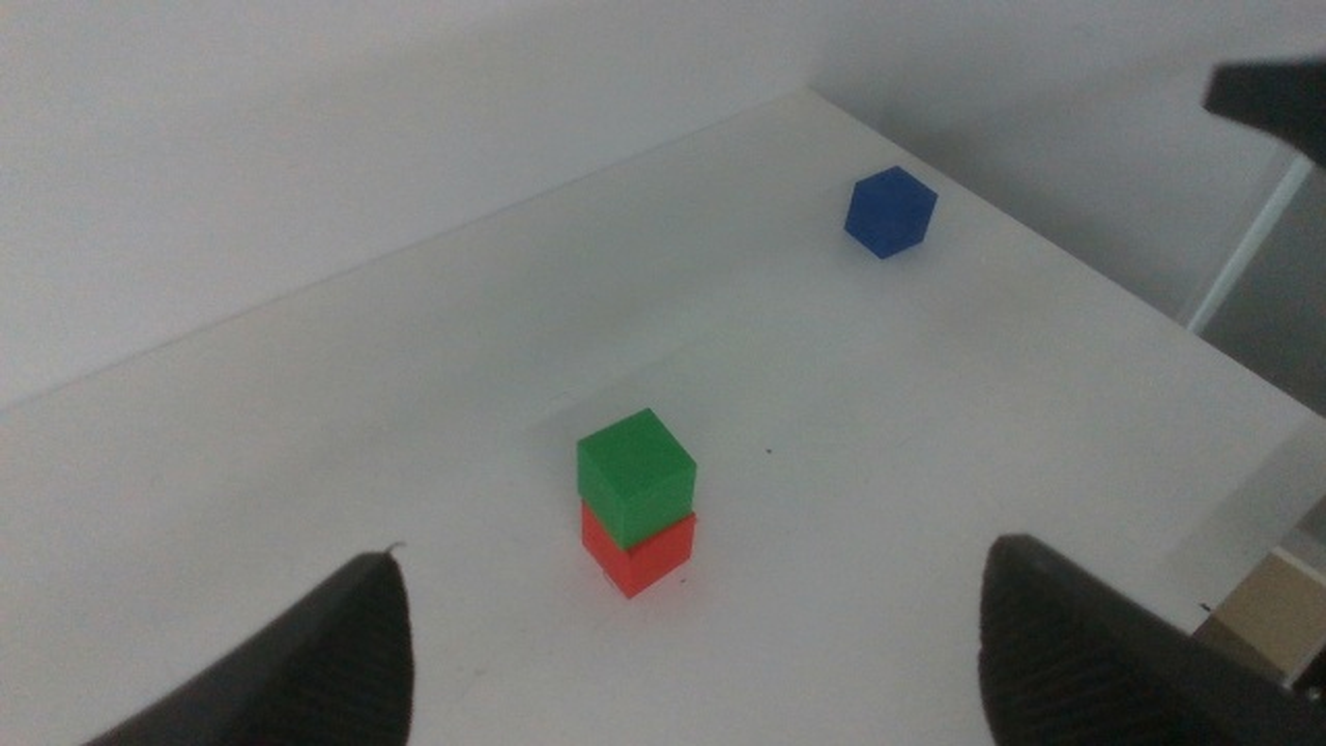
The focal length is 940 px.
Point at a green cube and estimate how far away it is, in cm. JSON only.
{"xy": [632, 463], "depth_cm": 51.8}
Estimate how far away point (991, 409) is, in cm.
70.0
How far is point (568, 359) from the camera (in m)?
0.73
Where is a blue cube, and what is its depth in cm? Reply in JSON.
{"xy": [891, 210], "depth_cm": 77.1}
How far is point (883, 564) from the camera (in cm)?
60.8
